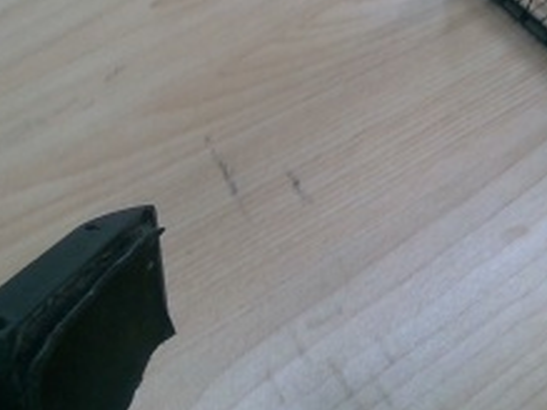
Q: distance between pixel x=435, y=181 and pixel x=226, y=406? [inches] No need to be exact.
4
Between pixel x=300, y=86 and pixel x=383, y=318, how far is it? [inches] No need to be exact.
4
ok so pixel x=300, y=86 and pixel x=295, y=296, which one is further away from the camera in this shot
pixel x=300, y=86
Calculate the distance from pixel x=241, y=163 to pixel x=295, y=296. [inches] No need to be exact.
2
